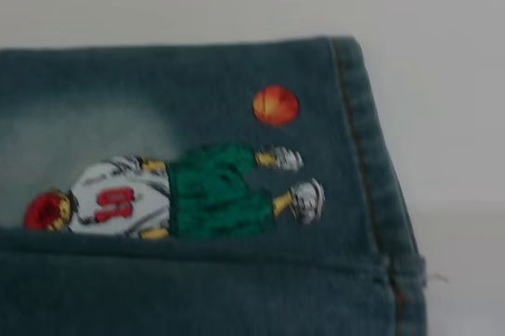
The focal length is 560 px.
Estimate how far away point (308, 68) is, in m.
0.346
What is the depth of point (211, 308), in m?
0.265
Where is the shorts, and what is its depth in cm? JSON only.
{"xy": [260, 174], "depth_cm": 31.5}
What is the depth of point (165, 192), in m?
0.316
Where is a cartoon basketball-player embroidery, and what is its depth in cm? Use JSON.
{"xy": [196, 196], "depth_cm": 31.2}
